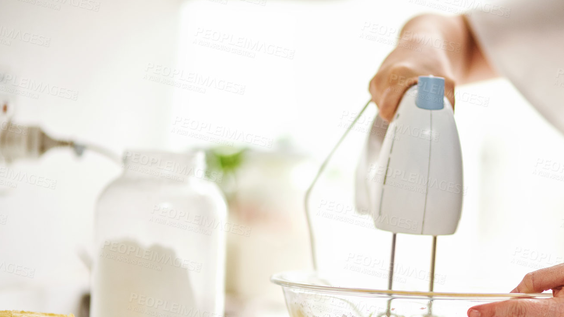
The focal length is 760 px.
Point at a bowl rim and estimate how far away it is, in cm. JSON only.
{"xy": [303, 284], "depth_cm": 69.6}
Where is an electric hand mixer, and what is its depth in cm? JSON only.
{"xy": [410, 173], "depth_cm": 71.6}
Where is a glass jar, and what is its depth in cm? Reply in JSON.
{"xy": [160, 262], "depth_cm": 83.6}
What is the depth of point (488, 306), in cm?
65.6
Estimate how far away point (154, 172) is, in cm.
86.1
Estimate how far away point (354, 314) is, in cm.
69.5
